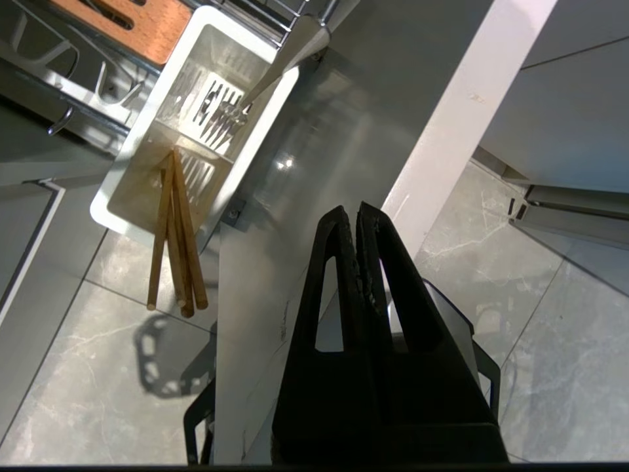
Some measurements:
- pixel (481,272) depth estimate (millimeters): 1033
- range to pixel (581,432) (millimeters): 1217
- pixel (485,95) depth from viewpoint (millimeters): 135
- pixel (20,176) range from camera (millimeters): 395
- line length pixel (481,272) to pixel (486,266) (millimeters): 19
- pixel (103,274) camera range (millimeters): 857
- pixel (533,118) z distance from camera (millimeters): 638
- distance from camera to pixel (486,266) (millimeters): 1031
